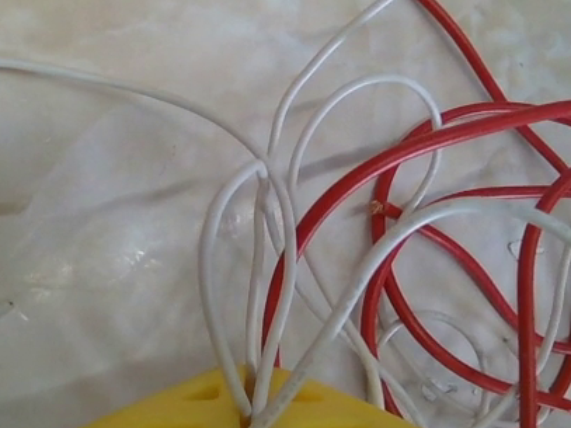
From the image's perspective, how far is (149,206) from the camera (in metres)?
0.105

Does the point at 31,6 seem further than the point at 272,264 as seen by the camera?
No

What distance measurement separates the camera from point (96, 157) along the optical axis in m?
0.101

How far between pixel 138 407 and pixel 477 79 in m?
0.134

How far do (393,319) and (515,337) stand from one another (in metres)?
0.045

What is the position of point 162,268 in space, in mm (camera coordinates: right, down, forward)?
(-24, 10, 105)

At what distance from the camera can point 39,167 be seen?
9.5 cm

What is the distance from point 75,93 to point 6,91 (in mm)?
12

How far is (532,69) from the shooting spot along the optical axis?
0.590 ft

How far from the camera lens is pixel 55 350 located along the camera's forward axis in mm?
93

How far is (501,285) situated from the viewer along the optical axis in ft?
0.519

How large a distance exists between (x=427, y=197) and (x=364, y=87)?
33 mm

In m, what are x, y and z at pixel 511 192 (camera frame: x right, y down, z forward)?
(0.064, -0.006, 0.161)

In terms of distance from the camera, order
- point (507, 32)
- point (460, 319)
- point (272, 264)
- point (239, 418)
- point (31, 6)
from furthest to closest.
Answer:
point (507, 32) → point (460, 319) → point (272, 264) → point (31, 6) → point (239, 418)

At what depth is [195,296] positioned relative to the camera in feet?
0.355

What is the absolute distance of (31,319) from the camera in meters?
0.092

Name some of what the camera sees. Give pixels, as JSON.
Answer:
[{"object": "white cable", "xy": [289, 222]}]

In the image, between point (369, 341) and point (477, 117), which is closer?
point (369, 341)
